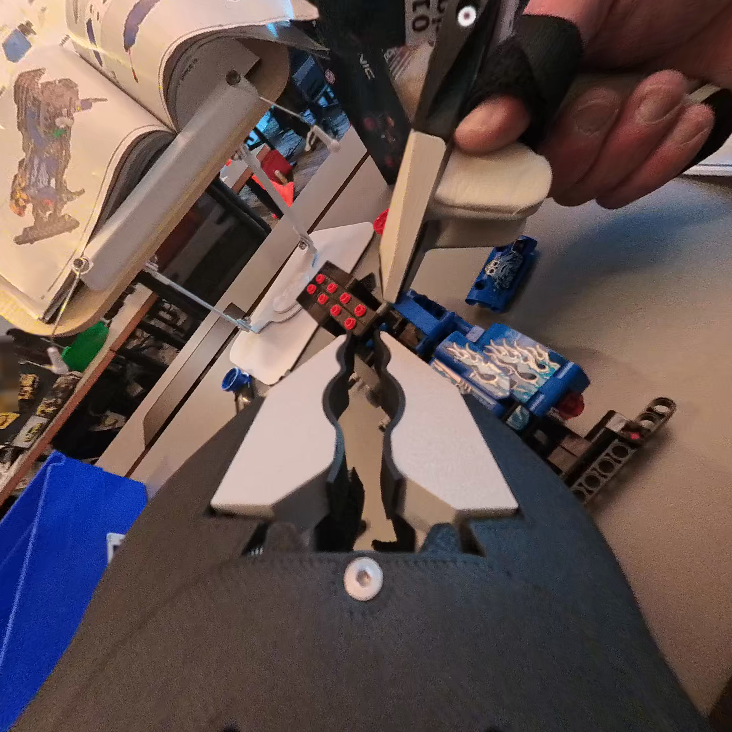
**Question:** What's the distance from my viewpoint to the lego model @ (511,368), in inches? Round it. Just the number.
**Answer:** 5

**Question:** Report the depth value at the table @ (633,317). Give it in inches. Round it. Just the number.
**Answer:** 6

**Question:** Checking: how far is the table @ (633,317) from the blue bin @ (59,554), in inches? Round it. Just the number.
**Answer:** 17

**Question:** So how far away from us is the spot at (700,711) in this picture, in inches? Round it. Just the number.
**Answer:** 4

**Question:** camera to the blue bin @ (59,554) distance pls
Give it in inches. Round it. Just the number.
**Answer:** 9

